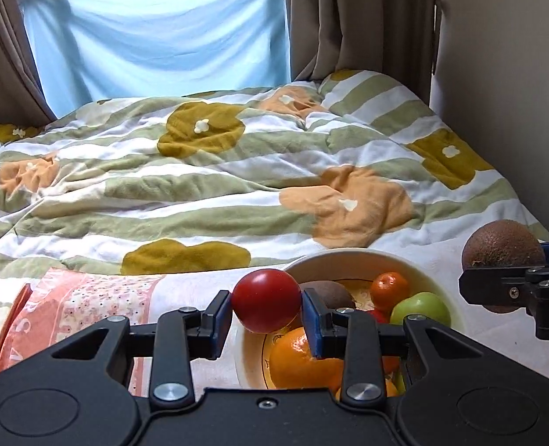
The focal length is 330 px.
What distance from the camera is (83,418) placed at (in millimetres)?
47

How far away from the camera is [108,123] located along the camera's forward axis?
3.246ft

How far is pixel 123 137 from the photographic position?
911 millimetres

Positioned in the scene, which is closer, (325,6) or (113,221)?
(113,221)

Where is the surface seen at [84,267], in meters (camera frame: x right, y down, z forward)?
(-0.388, 0.092, 0.585)

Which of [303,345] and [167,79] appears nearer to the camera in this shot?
[303,345]

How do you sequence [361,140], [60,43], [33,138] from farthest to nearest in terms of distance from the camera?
1. [60,43]
2. [33,138]
3. [361,140]

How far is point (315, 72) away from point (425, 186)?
2.244 feet

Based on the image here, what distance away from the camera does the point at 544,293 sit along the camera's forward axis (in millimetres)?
82

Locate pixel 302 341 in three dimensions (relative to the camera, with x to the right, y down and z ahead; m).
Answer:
(0.020, 0.084, 0.222)

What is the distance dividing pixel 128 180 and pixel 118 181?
2.8cm

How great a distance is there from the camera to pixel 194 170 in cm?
77.0

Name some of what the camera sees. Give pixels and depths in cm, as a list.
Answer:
- flowery quilt [207,182]: 74.2 cm
- small red tomato [266,300]: 13.8 cm

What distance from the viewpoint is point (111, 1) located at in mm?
1015

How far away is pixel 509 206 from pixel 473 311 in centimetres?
44.5

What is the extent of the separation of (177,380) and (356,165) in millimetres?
750

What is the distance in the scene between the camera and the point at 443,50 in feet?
3.491

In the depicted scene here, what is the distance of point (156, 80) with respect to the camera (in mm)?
1278
